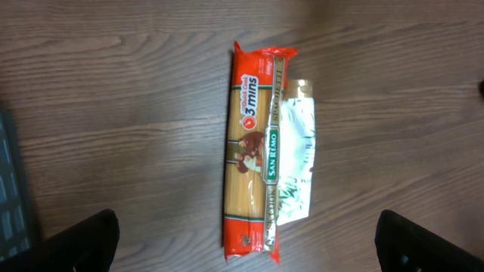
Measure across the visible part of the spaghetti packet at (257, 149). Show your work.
Actual span ≈ 28.3 cm
Edges: (249, 253), (265, 48)
Span in pixels = √((265 − 249)² + (253 − 48)²) = 206 px
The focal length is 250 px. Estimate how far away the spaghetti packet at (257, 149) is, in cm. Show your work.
Depth = focal length × actual span / span in pixels = 250 × 28.3 / 206 = 34.3 cm
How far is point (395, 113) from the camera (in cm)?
43.9
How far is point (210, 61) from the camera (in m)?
0.36
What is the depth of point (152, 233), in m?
0.34
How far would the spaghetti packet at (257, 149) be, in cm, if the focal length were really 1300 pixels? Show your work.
Depth = focal length × actual span / span in pixels = 1300 × 28.3 / 206 = 178.6 cm
